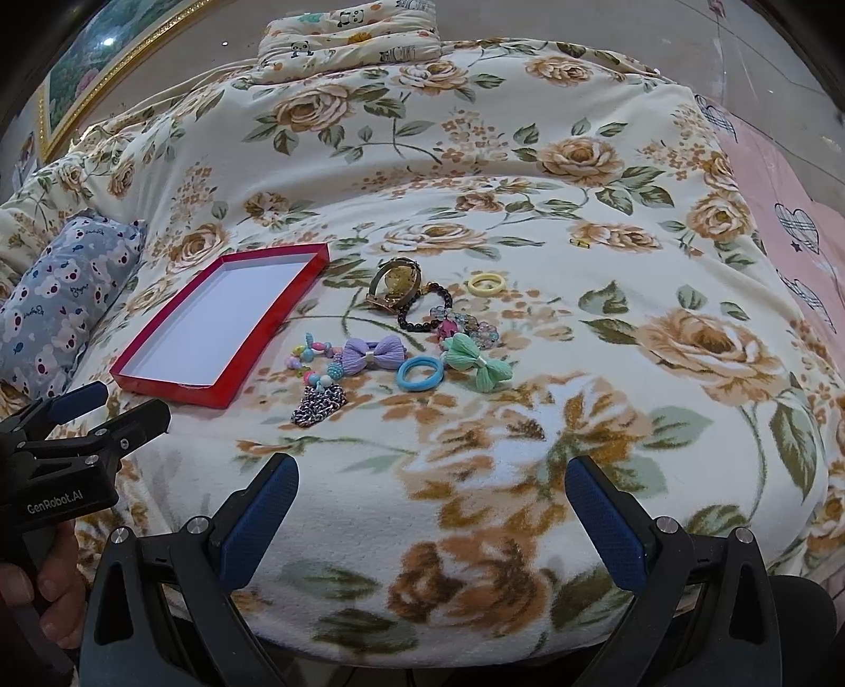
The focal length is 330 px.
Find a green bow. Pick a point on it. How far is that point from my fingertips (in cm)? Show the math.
Where the fingertips would meet: pixel (431, 451), depth ≈ 12.9 cm
Green bow: pixel (462, 354), depth ≈ 21.4 cm
Forward = object depth - fingertip depth = 21.4 - 12.9 = 8.5 cm
Right of the fingertips ≈ 2.1 cm
Down from the fingertips ≈ -4.2 cm
Total distance = sqrt(forward^2 + right^2 + down^2) = sqrt(8.5^2 + 2.1^2 + (-4.2)^2) = 9.7 cm
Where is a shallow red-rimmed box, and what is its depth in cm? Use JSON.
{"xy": [195, 354], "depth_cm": 30.4}
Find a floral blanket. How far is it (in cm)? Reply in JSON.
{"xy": [661, 351], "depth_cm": 22.5}
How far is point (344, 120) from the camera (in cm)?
52.2
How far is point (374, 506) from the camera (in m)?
0.16
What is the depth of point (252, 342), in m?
0.28
